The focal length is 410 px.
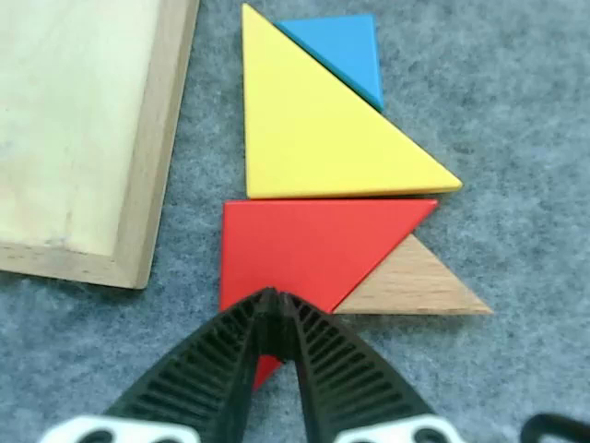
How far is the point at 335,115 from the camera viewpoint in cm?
13.8

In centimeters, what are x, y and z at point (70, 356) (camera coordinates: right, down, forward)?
(-7.6, 4.4, 13.5)

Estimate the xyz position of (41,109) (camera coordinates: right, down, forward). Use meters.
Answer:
(-0.093, -0.039, 0.146)

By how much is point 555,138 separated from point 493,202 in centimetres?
3.1

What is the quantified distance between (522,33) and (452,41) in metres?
0.025

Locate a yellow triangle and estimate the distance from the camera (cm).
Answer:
[323,138], 13.7 cm

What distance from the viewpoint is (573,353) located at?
5.10 inches

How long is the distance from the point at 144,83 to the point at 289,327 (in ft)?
0.313

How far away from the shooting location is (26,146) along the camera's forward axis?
0.471 feet

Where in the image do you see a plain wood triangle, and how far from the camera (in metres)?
[415,286], 0.129 metres

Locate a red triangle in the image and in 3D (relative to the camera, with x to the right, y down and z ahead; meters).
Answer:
[304,245], at (-0.001, 0.007, 0.132)

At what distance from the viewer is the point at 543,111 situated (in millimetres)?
141

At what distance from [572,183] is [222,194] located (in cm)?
11.6

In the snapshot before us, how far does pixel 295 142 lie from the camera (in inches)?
5.39

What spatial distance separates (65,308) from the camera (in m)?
0.137

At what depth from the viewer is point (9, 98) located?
0.147 m

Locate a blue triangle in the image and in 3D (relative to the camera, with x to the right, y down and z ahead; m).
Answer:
[341,46], at (0.012, -0.060, 0.142)

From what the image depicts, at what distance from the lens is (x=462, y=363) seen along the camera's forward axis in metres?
0.131
